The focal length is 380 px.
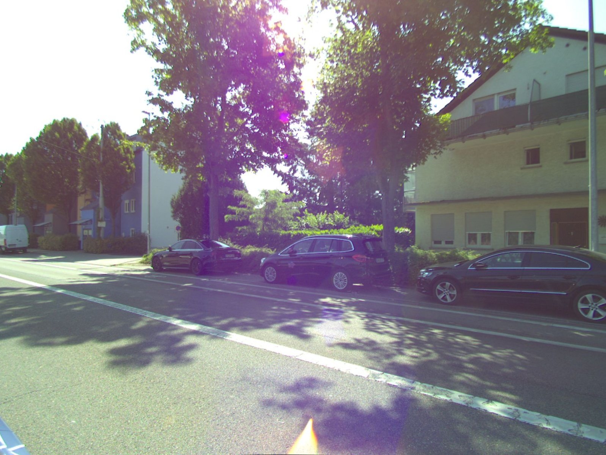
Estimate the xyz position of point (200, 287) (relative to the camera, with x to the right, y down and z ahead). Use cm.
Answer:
(-309, 175, 1123)

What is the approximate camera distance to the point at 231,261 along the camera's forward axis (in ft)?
49.9

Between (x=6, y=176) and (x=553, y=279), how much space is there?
2490 inches

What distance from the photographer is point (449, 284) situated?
29.4ft

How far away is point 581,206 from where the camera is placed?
51.5ft

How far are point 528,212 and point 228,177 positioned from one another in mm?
14911

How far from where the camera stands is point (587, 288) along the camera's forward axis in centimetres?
759

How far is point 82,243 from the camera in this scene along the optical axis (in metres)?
36.1

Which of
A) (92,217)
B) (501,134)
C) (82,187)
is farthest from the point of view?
(82,187)

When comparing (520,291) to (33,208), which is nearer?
(520,291)

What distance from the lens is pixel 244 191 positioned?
26464 millimetres

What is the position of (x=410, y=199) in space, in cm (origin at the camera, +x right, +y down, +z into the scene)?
(640, -163, 2288)

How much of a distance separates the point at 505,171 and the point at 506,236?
9.46 ft

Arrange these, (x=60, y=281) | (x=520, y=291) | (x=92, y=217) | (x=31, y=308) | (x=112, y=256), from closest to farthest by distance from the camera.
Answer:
(x=31, y=308)
(x=520, y=291)
(x=60, y=281)
(x=112, y=256)
(x=92, y=217)

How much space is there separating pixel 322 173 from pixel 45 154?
89.7 ft

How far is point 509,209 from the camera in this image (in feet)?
57.8

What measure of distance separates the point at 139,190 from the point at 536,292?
1308 inches

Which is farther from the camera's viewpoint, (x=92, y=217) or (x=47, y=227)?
(x=47, y=227)

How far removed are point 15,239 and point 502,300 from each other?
40.0 m

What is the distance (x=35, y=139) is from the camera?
121 feet

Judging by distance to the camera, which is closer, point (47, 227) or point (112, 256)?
point (112, 256)

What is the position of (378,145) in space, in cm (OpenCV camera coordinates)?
(261, -280, 1332)

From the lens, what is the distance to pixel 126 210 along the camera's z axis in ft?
117
